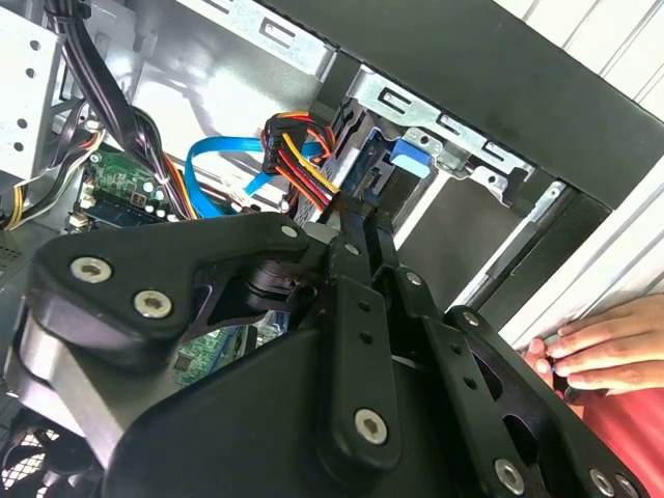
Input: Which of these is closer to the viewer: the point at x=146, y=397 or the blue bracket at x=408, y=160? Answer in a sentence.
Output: The point at x=146, y=397 is nearer.
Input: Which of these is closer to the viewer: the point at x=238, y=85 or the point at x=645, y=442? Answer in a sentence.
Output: The point at x=238, y=85 is nearer.
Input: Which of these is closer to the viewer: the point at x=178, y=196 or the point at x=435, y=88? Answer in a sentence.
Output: The point at x=435, y=88 is nearer.
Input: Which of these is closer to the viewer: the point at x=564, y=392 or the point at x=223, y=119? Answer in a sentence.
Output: The point at x=223, y=119 is nearer.
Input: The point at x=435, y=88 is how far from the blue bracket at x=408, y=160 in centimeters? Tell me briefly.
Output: Roughly 3.2 cm.
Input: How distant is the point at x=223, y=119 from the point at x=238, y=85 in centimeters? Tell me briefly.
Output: Roughly 2.9 cm.
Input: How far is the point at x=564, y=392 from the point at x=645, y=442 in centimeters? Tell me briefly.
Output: ~20.8 cm
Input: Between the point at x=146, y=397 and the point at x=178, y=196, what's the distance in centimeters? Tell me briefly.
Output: ~22.2 cm
